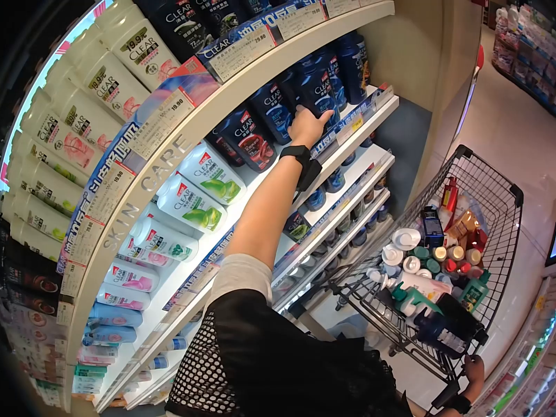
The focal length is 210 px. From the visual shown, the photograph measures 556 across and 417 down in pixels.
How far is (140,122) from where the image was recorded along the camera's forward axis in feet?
0.674

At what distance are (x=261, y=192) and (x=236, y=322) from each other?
190mm

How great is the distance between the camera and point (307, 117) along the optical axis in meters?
0.416

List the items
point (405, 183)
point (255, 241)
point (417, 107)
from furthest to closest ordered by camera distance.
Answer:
point (405, 183) → point (417, 107) → point (255, 241)

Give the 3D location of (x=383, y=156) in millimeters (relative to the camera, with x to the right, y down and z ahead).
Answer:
(402, -205, 730)

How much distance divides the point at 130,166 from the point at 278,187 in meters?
0.221

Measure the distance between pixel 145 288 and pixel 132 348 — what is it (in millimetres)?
308

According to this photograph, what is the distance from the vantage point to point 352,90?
1.638 feet

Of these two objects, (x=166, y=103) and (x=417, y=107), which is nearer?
(x=166, y=103)

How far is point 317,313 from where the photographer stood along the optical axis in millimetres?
1350

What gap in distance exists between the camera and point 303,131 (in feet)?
1.303

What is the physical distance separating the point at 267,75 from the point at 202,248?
1.467 ft

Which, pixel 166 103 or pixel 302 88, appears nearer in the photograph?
pixel 166 103

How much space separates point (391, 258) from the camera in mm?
592

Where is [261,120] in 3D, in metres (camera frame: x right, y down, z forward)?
(-0.044, -0.210, 0.480)

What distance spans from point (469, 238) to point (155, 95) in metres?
0.957

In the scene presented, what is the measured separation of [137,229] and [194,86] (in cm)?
34.5

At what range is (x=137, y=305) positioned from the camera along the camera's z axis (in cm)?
50.7

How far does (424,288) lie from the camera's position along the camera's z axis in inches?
20.29

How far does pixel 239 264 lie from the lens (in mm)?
258

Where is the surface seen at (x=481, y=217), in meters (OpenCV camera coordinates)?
(0.919, 0.033, 0.642)

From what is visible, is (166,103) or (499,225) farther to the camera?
(499,225)

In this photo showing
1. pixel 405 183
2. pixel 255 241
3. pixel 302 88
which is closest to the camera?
pixel 255 241
